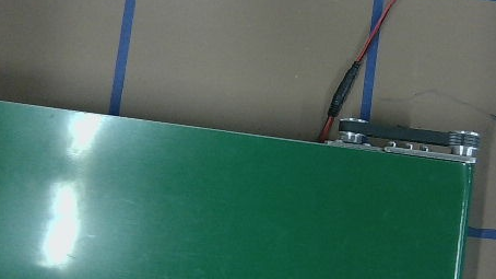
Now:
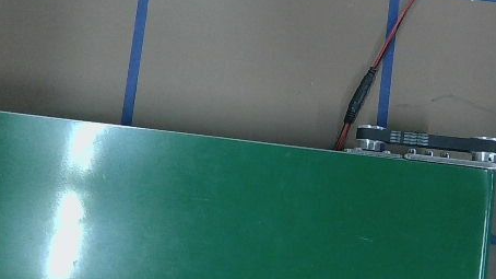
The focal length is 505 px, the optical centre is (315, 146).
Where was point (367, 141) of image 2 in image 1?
[349, 134]
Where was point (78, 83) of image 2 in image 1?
[67, 74]
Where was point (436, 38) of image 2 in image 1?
[420, 34]
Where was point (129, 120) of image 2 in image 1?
[117, 110]
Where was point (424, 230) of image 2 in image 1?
[402, 221]
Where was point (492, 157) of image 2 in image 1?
[470, 150]
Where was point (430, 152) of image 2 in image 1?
[410, 145]
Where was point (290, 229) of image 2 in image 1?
[271, 218]
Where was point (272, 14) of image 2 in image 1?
[259, 8]
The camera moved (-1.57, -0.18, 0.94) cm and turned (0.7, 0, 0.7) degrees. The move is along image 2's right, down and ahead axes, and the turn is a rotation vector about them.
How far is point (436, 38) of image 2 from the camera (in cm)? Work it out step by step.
Same point in image 1: (420, 34)
Lens distortion: small
With the camera's turn undone = (420, 34) rotated by (-0.7, 0, -0.7) degrees = (418, 39)
Parallax in x = 418 - 436 = -18 px
Pixels from centre = 418 - 315 = 103 px
Depth = (focal length × move right - pixels from centre × move ahead) / parallax = (505 × (-1.57) - 103 × 0.94) / (-18) = (-792.85 - 96.82) / (-18) = -889.67 / (-18) = 49.4 cm
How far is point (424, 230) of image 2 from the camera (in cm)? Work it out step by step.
Same point in image 1: (402, 221)
Lens distortion: small
With the camera's turn undone = (402, 221) rotated by (-0.7, 0, -0.7) degrees = (403, 226)
Parallax in x = 403 - 424 = -21 px
Pixels from centre = 403 - 315 = 88 px
Depth = (focal length × move right - pixels from centre × move ahead) / parallax = (505 × (-1.57) - 88 × 0.94) / (-21) = (-792.85 - 82.72) / (-21) = -875.57 / (-21) = 41.7 cm
